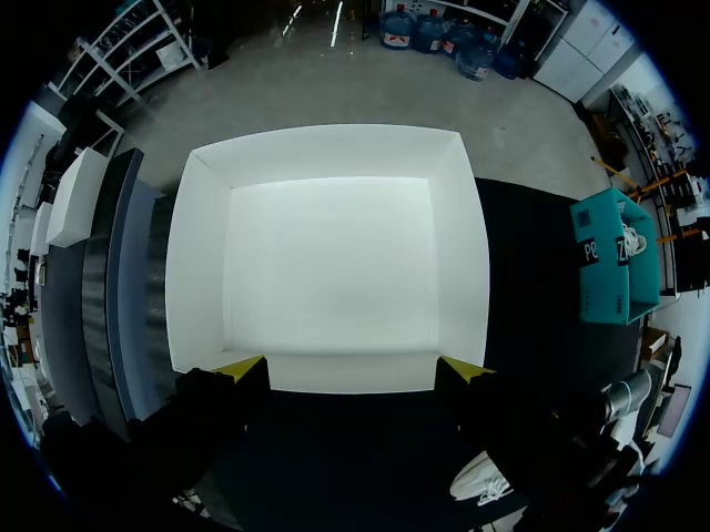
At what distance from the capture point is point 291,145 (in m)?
0.279

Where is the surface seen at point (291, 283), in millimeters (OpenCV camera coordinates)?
(-99, 18, 366)

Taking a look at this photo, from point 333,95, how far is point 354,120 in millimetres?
298

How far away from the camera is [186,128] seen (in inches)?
51.06

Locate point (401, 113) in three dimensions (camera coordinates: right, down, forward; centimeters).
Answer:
(31.4, -103.7, 126.2)

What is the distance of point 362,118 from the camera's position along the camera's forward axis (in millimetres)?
1260

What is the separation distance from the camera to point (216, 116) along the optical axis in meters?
1.294

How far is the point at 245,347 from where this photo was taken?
35.7cm

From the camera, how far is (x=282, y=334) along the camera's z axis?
14.12 inches

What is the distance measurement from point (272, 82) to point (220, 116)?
0.488 m

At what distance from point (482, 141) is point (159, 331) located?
1868 mm

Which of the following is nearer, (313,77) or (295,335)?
(295,335)

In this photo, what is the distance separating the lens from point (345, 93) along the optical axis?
4.212 ft

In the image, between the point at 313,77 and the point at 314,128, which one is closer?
the point at 314,128

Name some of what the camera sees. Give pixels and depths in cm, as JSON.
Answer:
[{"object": "shoebox", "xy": [334, 166], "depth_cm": 34.6}]

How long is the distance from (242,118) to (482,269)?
1791 millimetres

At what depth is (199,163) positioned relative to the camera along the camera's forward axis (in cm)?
27.0

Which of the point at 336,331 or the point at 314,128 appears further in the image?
the point at 336,331
